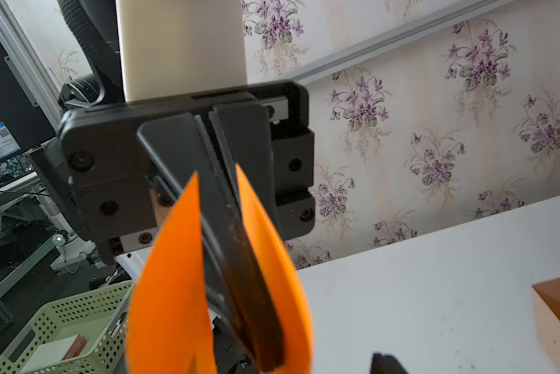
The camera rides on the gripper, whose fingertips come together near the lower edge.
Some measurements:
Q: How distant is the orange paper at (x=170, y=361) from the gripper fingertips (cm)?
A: 3.7
